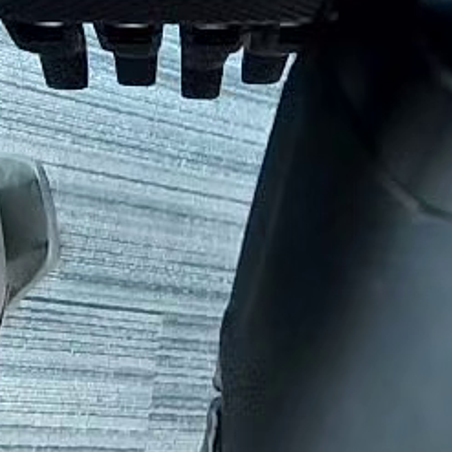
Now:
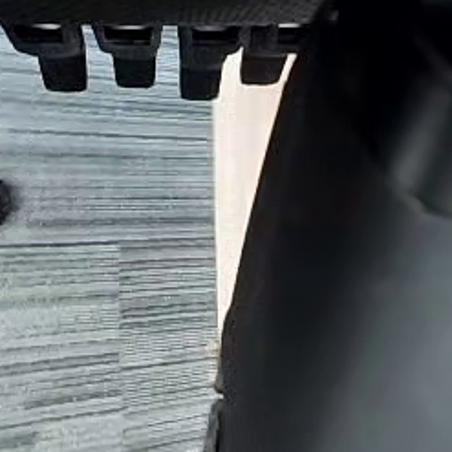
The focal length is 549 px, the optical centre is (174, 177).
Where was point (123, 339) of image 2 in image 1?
[151, 433]
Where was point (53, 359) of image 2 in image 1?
[64, 446]
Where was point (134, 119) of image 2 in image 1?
[201, 172]
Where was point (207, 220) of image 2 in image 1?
hidden
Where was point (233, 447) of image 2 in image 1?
on the gripper
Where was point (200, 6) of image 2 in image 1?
on the gripper
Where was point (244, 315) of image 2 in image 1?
on the gripper
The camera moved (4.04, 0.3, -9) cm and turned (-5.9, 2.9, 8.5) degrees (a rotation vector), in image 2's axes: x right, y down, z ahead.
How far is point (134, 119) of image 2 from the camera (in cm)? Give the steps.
In image 1: (201, 172)
Lens distortion: small
Corrected for the turn = (201, 172) rotated by (5.9, -2.9, -8.5) degrees = (168, 114)
Shift in x = 168 - 134 = 34 px
Pixels from centre = 168 - 174 = -6 px
Depth = (focal length · move right - pixels from centre · move ahead) / shift = (549 · 4.04 - (-6) · (-9)) / 34 = (2217.96 - 54) / 34 = 2163.96 / 34 = 63.6 cm
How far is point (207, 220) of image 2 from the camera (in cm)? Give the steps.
In image 1: hidden, so can't triangulate
Depth by eye ≈ 67.5 cm
